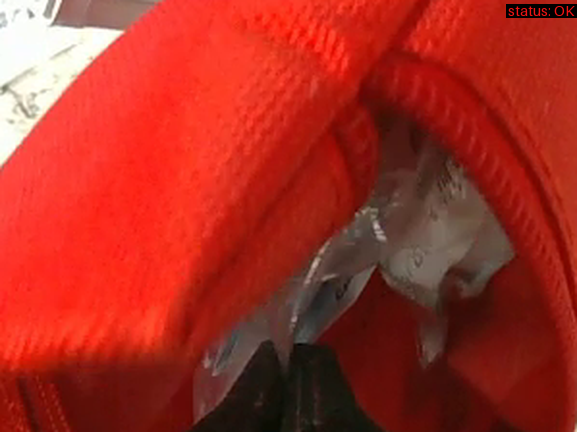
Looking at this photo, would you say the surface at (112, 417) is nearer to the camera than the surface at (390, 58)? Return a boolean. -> false
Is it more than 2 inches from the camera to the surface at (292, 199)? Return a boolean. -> true
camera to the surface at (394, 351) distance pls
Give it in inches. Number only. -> 5.8
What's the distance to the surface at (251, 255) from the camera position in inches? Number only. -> 2.8
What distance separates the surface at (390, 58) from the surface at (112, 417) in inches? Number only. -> 3.2
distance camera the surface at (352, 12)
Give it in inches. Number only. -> 3.0
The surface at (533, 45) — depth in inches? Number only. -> 3.4
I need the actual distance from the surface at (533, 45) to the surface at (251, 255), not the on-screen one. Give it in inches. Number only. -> 1.6
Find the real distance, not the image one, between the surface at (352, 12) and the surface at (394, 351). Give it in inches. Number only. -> 3.4
